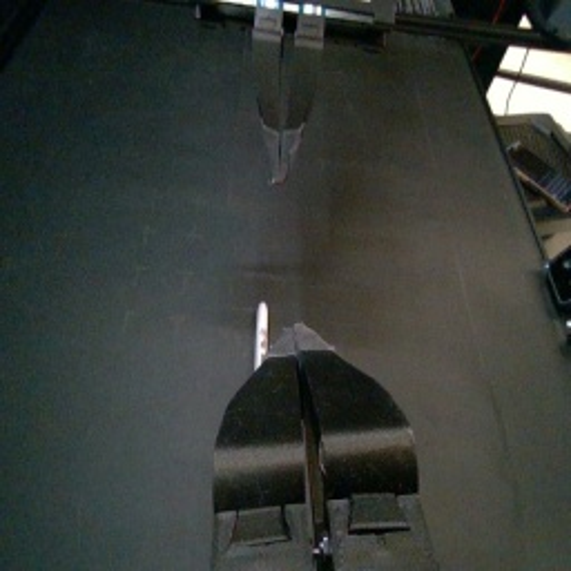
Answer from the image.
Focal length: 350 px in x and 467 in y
Does the spot at column 315, row 219 appear deeper in the image than the spot at column 175, row 536? -> Yes
Could you estimate how far the pen at column 259, row 335 is from the camera? -> 335 mm
Give the 3D distance separating the pen at column 259, row 335 and the spot at column 184, row 529. -> 137 mm
What's the 3D distance the spot at column 494, row 349 to the spot at column 186, row 148? -> 399 mm
nearer the camera? the spot at column 184, row 529 or the spot at column 186, row 148 -> The spot at column 184, row 529
